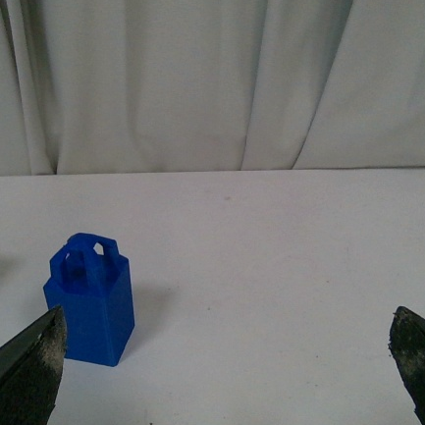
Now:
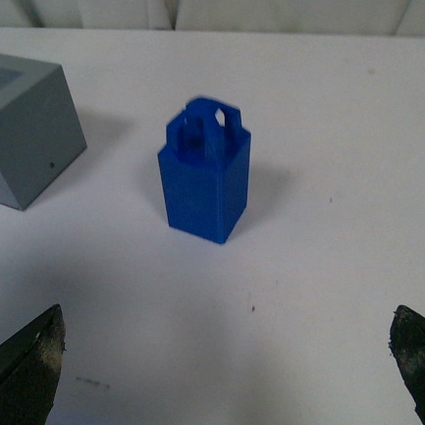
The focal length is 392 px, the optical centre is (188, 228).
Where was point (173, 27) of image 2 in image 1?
[54, 172]
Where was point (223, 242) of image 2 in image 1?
[115, 364]
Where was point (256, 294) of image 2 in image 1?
[152, 410]
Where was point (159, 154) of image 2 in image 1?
[44, 287]
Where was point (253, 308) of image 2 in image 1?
[151, 424]
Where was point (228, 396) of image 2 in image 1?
out of view
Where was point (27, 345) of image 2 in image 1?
on the gripper
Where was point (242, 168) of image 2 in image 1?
[125, 290]
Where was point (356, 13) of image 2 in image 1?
[208, 155]
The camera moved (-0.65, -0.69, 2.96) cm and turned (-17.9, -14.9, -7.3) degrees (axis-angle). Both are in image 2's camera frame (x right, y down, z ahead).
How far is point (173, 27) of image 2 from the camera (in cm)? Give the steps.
In image 1: (54, 172)
Lens distortion: small
Corrected for the turn = (54, 172) rotated by (17.9, 14.9, 7.3) degrees = (170, 31)
Shift in y = 31 - 27 = 4 px, too small to triangulate
Estimated depth: about 55.0 cm
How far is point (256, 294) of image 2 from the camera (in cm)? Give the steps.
In image 1: (152, 410)
Lens distortion: small
Corrected for the turn = (152, 410) rotated by (17.9, 14.9, 7.3) degrees = (240, 277)
Shift in y = 277 - 294 = -17 px
Pixels from centre = 277 - 228 = 49 px
Depth = (focal length * move down - pixels from centre * move ahead) / shift = (392 * (-0.69) - 49 * 2.96) / (-17) = (-270.48 - 145.04) / (-17) = -415.52 / (-17) = 24.4 cm
